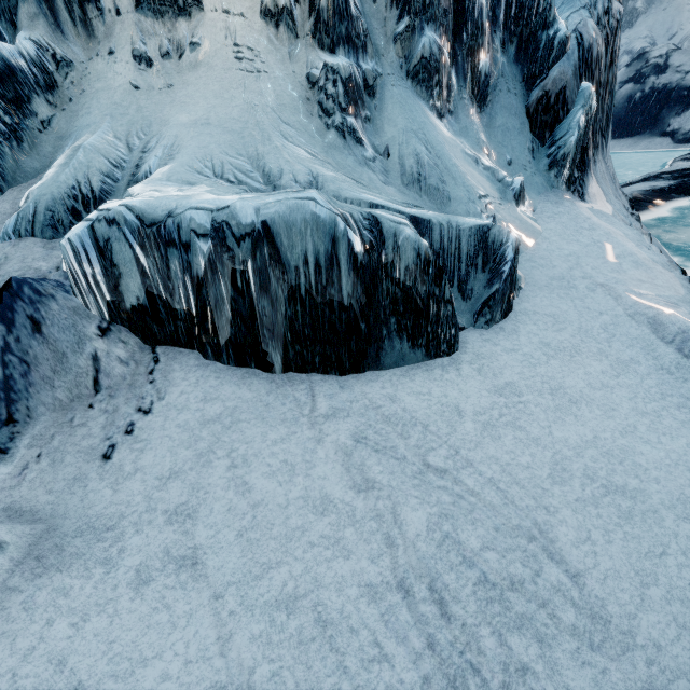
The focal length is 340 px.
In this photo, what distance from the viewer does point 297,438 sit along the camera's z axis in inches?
105

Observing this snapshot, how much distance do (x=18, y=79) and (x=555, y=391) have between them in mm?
6722

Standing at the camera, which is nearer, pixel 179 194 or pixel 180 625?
pixel 180 625

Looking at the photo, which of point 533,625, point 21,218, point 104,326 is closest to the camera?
point 533,625

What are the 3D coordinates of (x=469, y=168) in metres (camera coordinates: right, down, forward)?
(2.14, -3.03, 5.93)

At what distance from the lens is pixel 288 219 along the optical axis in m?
2.45

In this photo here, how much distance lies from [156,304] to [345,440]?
1893 mm

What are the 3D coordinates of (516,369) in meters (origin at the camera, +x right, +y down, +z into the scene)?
(1.77, 0.25, 3.55)

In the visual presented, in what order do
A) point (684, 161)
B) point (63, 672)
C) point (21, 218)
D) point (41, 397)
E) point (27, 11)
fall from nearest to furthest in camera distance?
point (63, 672), point (41, 397), point (21, 218), point (27, 11), point (684, 161)

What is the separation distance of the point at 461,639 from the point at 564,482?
56.8 inches

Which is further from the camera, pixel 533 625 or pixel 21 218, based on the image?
pixel 21 218

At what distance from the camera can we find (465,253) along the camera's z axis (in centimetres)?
392

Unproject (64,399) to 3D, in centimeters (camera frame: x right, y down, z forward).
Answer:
(-212, 41, 260)

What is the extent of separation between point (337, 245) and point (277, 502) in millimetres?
1868

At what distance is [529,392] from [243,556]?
2835 millimetres

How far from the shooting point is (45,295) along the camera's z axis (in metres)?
2.56

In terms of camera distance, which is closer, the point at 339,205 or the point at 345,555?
the point at 345,555

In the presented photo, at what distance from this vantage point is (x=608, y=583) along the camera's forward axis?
2.27 meters

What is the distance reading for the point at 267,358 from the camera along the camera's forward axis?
293 cm

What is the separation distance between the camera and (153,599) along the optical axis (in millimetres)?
1937

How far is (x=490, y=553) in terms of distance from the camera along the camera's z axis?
7.55ft

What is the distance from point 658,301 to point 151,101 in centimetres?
712

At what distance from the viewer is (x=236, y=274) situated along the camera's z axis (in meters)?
2.56
